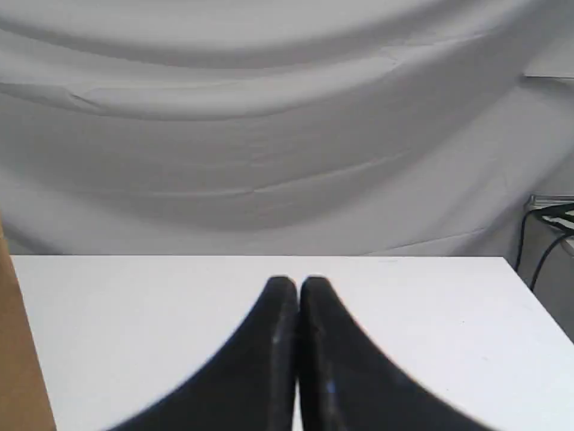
Looking through the camera, the point at (435, 44) is about 101 centimetres away.
The distance between the lens and the point at (135, 158) is 106 centimetres.
From the viewpoint of this photo, the point at (116, 171) is 107 centimetres away.
The distance separating the point at (91, 270) and the point at (135, 158) is roughly 43 centimetres.
From the viewpoint of this photo, the point at (450, 140) is 113 centimetres away.
The camera sees the point at (227, 296) at a depth of 61 centimetres.
As for the point at (380, 177) and the point at (91, 270), the farther away is the point at (380, 177).
